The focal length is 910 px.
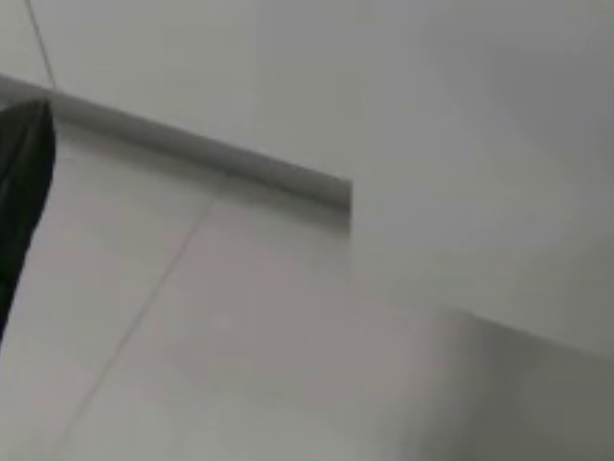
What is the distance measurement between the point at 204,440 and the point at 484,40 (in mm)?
504

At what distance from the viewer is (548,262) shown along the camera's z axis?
40.7cm

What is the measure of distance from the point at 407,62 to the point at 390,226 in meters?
0.10

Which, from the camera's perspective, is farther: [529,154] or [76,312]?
[76,312]

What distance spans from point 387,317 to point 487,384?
0.346ft

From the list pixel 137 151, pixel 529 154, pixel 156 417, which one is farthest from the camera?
pixel 137 151

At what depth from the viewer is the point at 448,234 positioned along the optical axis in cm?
42.1

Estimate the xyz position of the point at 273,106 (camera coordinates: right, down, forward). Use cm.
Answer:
(-2.7, -10.2, 74.6)

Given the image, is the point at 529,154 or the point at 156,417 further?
the point at 156,417

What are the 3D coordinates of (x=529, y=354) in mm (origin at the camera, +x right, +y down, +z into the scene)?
(196, 108, 792)

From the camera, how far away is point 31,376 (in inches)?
30.95

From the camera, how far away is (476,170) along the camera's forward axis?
0.38 m

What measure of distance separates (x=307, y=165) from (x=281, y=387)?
0.622 feet

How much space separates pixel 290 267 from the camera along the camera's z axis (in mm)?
838

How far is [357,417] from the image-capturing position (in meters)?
0.76

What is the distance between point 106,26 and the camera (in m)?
0.75

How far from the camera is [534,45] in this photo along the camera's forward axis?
0.32 metres

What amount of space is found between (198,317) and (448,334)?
22.3cm

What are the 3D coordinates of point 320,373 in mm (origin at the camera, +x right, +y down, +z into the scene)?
(13, 122, 779)

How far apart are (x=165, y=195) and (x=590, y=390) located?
1.422 ft

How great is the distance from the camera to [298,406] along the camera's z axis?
30.07 inches

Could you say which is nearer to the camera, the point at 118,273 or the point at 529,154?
the point at 529,154

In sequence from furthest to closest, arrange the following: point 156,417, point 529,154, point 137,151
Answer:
point 137,151 > point 156,417 > point 529,154
